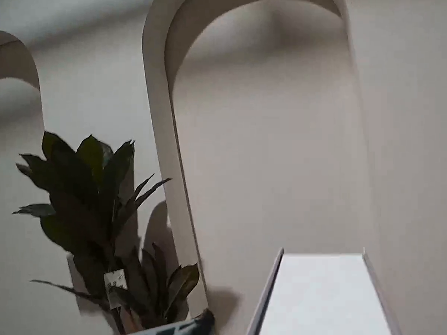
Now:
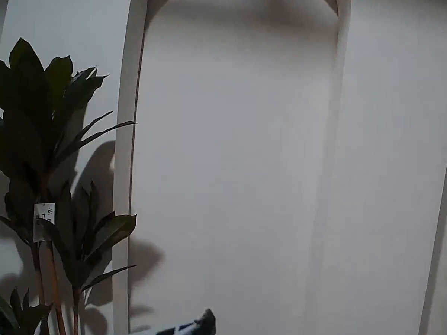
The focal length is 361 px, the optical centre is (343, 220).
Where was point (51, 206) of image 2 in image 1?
[120, 272]
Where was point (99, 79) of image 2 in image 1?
[130, 148]
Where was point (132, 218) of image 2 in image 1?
[194, 266]
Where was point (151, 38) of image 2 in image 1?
[178, 98]
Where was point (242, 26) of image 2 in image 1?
[255, 61]
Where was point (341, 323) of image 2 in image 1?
[429, 330]
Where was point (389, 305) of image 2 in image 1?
out of view
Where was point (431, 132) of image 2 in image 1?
out of view
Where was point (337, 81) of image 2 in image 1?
[357, 81]
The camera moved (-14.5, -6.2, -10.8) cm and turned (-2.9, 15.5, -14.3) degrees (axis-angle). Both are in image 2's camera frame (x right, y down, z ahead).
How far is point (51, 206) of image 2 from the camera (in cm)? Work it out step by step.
Same point in image 1: (120, 272)
Lens distortion: too large to triangulate
Depth ≈ 107.1 cm
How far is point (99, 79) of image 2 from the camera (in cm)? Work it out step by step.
Same point in image 1: (130, 148)
Lens distortion: too large to triangulate
Depth ≈ 97.0 cm
